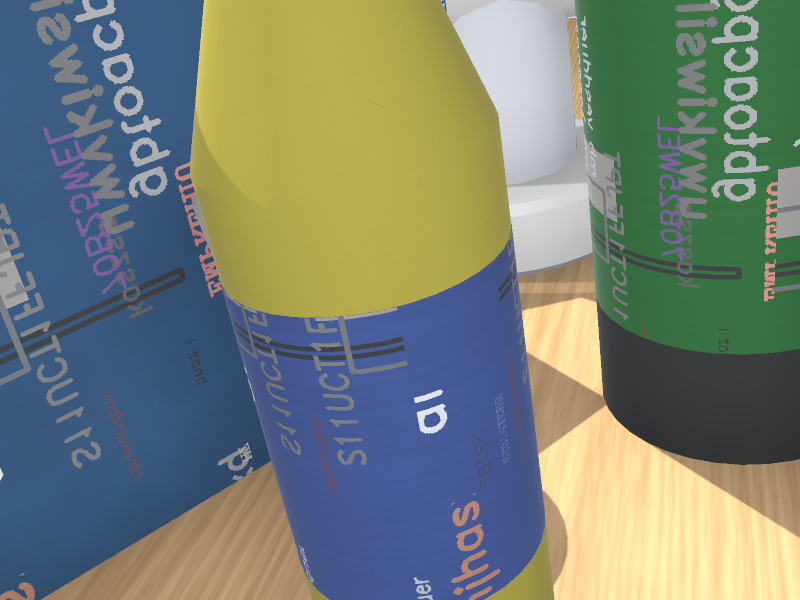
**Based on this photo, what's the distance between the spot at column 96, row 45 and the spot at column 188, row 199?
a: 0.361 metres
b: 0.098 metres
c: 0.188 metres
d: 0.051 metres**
d

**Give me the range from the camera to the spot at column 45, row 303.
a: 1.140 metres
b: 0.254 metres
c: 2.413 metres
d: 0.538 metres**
b

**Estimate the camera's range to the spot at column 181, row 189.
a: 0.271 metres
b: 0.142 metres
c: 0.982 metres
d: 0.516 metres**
a

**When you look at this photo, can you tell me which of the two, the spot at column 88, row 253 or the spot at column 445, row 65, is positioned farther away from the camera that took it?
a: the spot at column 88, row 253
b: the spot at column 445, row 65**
a

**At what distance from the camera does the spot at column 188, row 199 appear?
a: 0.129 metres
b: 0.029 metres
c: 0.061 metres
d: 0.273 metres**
d

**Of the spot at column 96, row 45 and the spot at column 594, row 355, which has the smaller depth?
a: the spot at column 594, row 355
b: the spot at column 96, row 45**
b

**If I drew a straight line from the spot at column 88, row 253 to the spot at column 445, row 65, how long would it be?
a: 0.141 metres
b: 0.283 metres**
a

